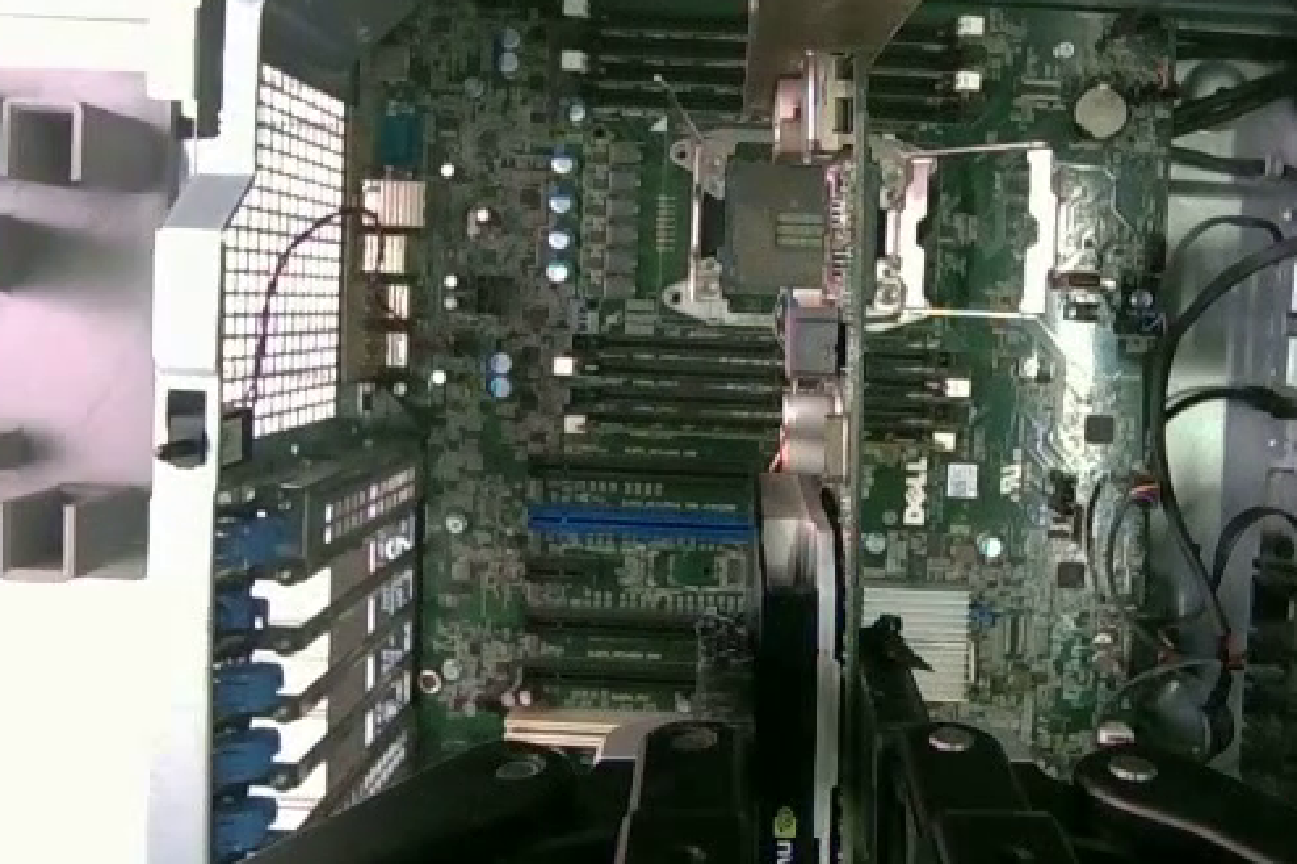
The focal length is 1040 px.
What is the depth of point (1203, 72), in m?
0.412
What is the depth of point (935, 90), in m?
0.395
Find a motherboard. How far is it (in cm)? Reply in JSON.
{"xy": [581, 321], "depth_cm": 40.3}
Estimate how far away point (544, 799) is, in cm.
9.4
